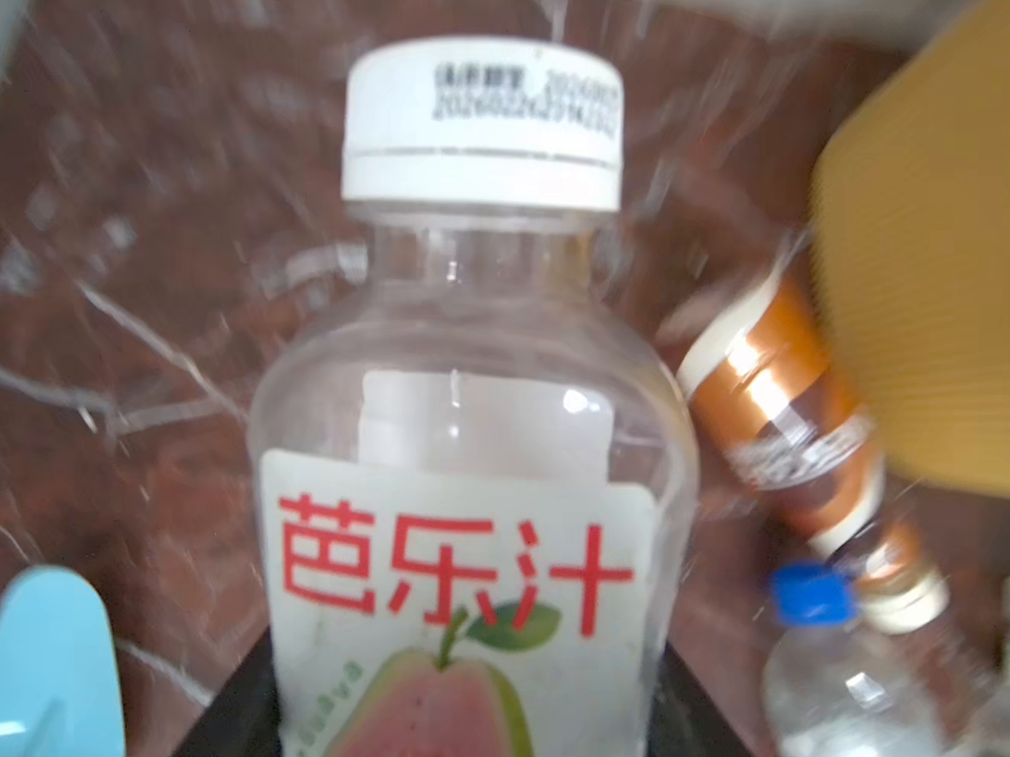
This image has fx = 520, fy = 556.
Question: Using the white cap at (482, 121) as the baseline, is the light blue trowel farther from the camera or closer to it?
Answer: farther

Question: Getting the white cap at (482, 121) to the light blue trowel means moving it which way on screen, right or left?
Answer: left

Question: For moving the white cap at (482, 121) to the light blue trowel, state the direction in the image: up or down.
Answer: down

